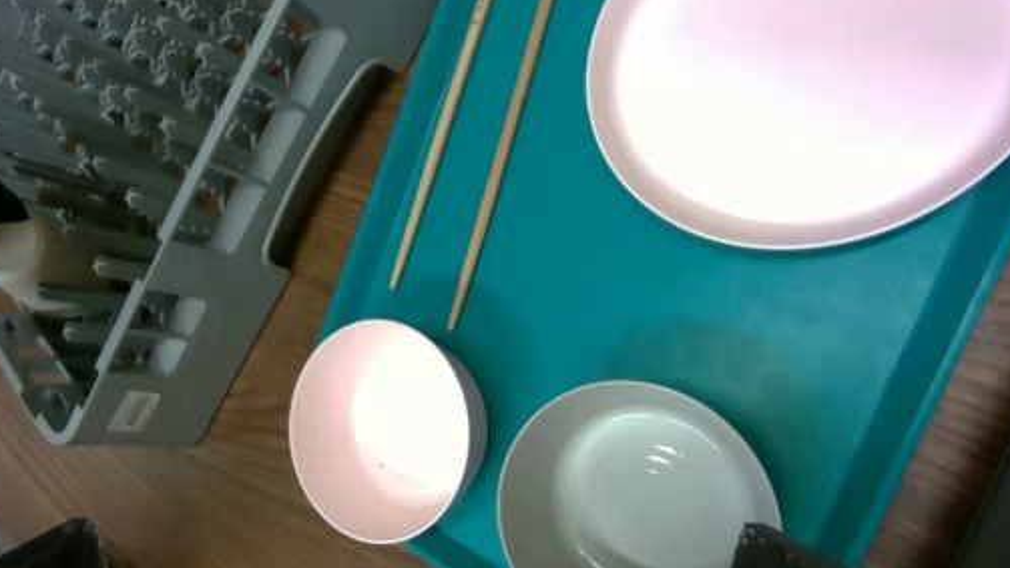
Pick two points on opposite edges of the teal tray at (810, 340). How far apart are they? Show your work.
Real size ≈ 30.4 cm
Edges: (360, 226), (924, 425)
Size in the image = √((924 − 360)² + (425 − 226)²) = 598 px
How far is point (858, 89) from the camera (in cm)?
29.0
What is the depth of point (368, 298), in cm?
42.4
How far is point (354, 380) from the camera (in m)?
0.394
